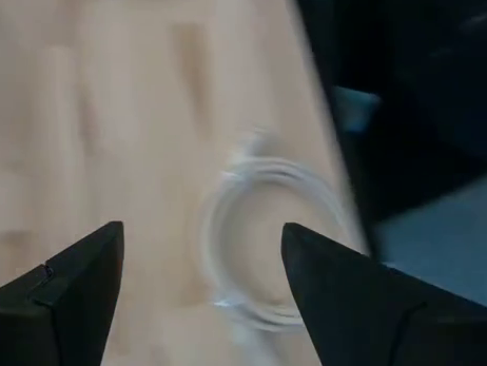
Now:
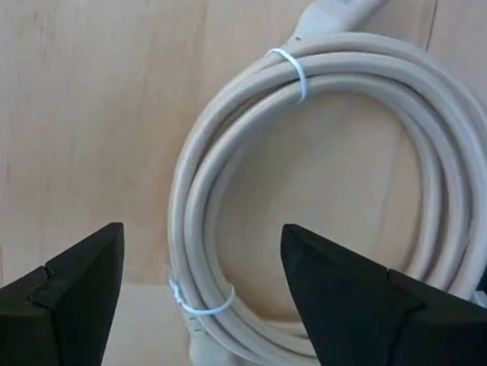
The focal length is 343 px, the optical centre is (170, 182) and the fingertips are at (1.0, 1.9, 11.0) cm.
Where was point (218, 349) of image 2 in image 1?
[249, 329]
